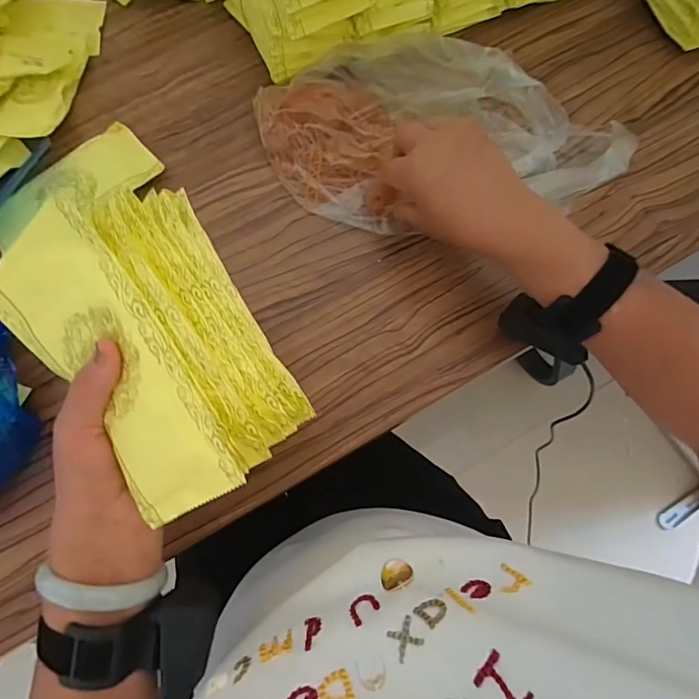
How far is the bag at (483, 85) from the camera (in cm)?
44.4
